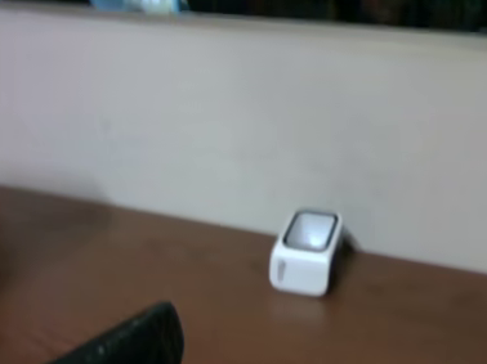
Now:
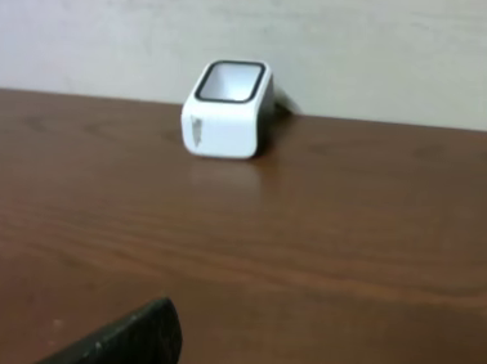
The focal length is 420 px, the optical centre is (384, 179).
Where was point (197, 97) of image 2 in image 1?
[284, 242]
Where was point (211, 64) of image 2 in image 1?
[296, 212]
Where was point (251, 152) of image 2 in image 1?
[323, 291]
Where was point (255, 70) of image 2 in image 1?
[330, 220]
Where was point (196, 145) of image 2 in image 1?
[279, 282]
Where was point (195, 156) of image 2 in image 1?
[276, 290]
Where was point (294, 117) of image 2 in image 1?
[355, 253]
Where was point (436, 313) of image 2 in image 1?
out of view
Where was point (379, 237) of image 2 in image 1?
out of view
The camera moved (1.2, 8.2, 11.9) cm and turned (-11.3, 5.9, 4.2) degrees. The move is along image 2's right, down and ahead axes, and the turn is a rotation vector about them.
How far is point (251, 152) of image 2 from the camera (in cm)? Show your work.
Same point in image 1: (323, 291)
Lens distortion: small
With the camera's turn undone = (323, 291) rotated by (11.3, -5.9, -4.2) degrees = (286, 213)
Shift in y = 213 - 152 = 61 px
Pixels from centre = 213 - 179 = 34 px
Depth = (focal length * move down - pixels from centre * move ahead) / shift = (420 * 8.2 - 34 * 11.9) / 61 = (3444 - 404.6) / 61 = 3039.4 / 61 = 49.8 cm
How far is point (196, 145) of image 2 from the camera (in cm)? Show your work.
Same point in image 1: (279, 282)
Lens distortion: small
With the camera's turn undone = (279, 282) rotated by (11.3, -5.9, -4.2) degrees = (240, 208)
Shift in y = 208 - 145 = 63 px
Pixels from centre = 208 - 179 = 29 px
Depth = (focal length * move down - pixels from centre * move ahead) / shift = (420 * 8.2 - 29 * 11.9) / 63 = (3444 - 345.1) / 63 = 3098.9 / 63 = 49.2 cm
